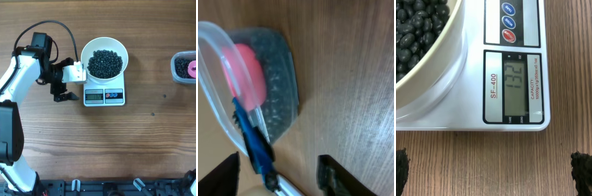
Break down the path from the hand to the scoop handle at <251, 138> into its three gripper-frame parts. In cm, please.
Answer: left: 1.8, up: 0.4 and forward: 1.5
